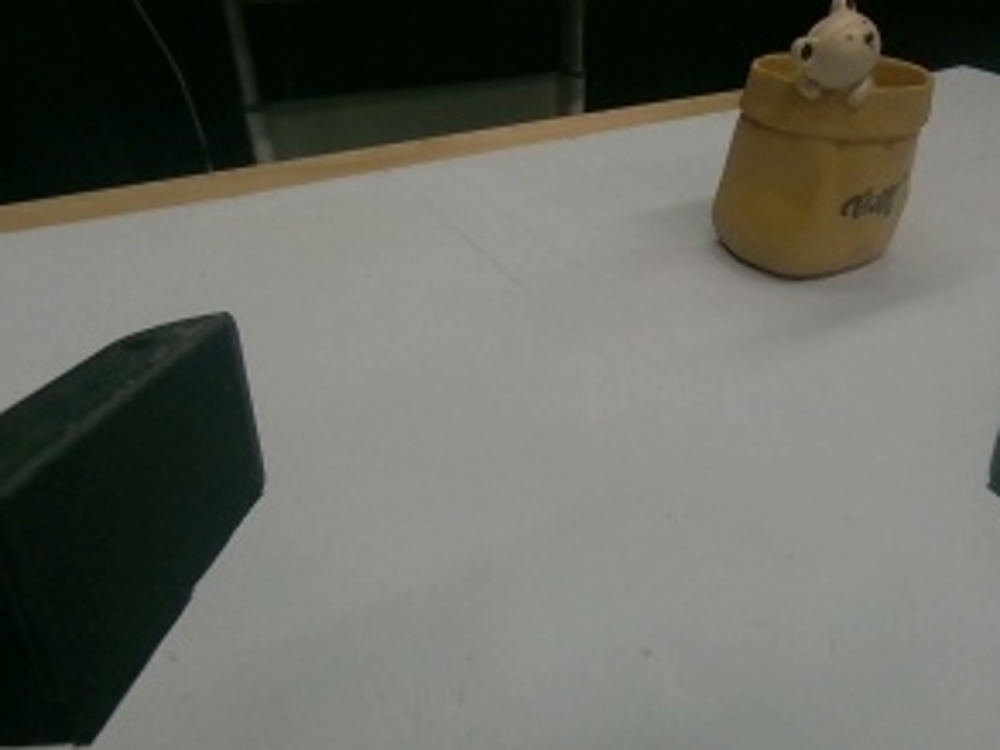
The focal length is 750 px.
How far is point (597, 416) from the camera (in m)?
0.239
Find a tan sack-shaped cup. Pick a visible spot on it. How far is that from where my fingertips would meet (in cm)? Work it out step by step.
Where the fingertips would meet: at (622, 355), depth ≈ 10.8 cm
Tan sack-shaped cup: at (816, 162), depth ≈ 28.9 cm
Forward = object depth - fingertip depth = 28.9 - 10.8 = 18.1 cm
Right of the fingertips ≈ 8.4 cm
Down from the fingertips ≈ -8.3 cm
Total distance = √(forward² + right² + down²) = √(18.1² + 8.4² + (-8.3)²) = 21.6 cm
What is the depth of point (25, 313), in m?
0.276
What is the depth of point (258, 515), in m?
0.199
